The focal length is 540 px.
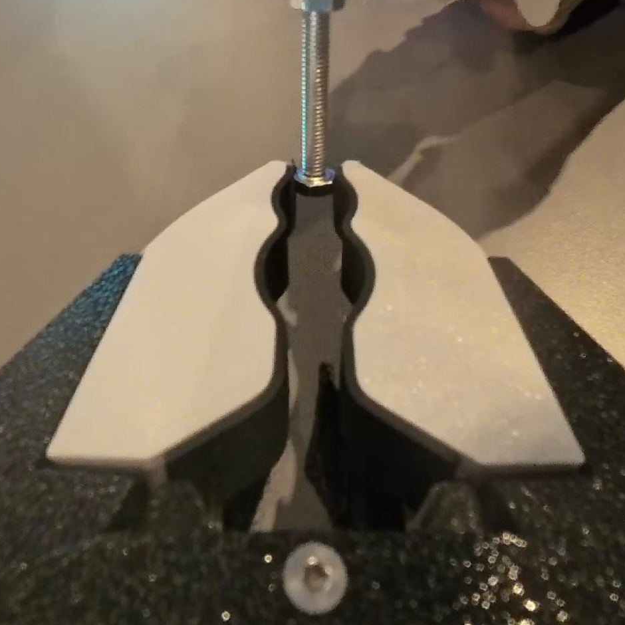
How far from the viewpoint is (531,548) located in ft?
0.20

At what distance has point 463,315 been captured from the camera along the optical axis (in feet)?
0.28

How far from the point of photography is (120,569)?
56mm

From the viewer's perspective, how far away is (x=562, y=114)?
0.20 meters

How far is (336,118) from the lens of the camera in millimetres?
210

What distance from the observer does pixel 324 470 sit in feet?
0.53

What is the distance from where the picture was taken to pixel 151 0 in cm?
25.9

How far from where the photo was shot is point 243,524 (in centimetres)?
15.8

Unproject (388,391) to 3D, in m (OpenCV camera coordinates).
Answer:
(0.010, 0.009, 0.075)

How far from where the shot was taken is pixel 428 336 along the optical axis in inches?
3.24
